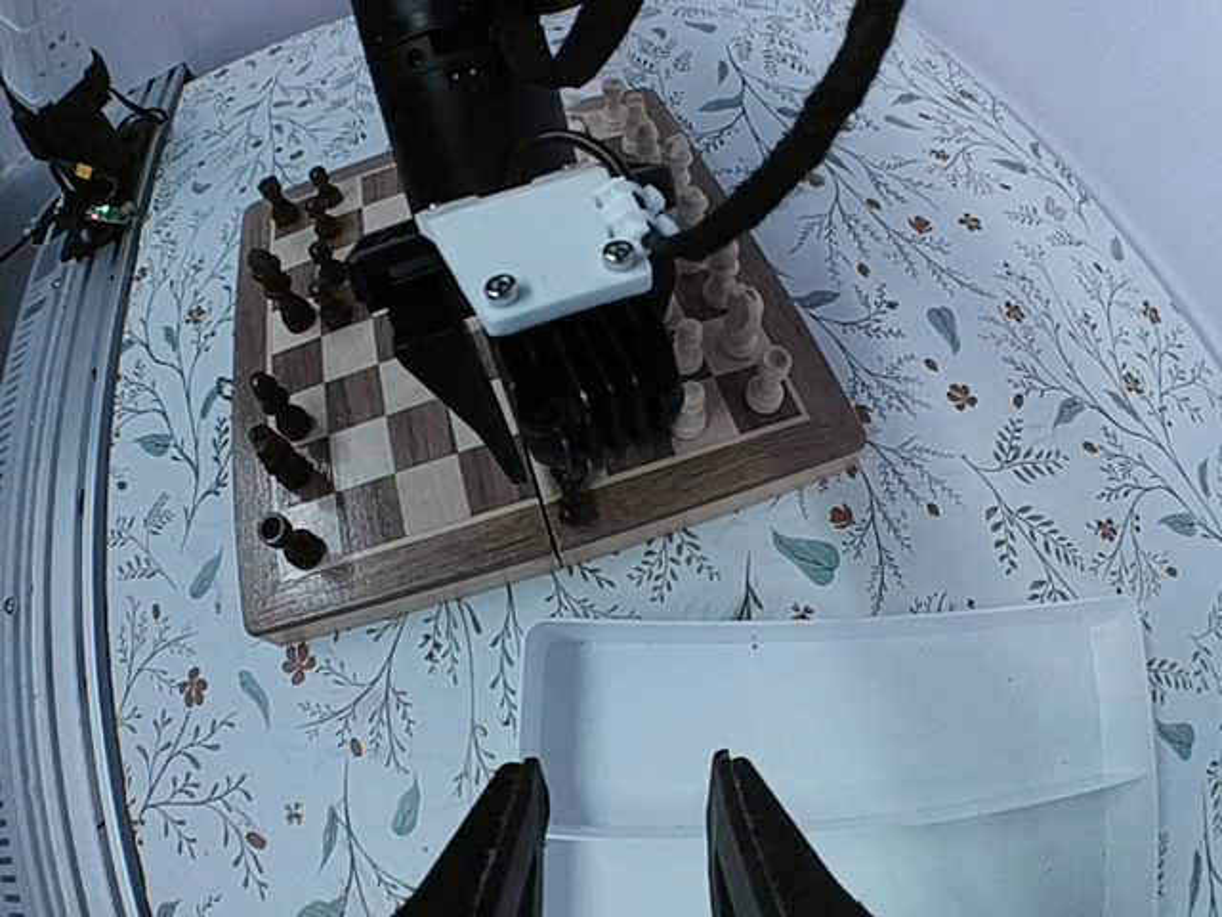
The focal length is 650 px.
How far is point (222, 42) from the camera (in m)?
0.547
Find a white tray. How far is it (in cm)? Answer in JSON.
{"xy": [961, 759], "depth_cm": 22.8}
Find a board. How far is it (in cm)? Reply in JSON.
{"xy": [409, 501], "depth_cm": 26.7}
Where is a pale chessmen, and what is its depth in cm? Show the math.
Location: (766, 390)
Edges: (756, 413), (785, 350)
Apparent size = sqrt((785 - 756)^2 + (413 - 350)^2) = 69 px
Actual size ≈ 3.0 cm
Depth = focal length * actual size / apparent size = 650 * 3.0 / 69 = 28.3 cm
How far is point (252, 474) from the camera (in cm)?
27.7
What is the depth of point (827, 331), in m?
0.327
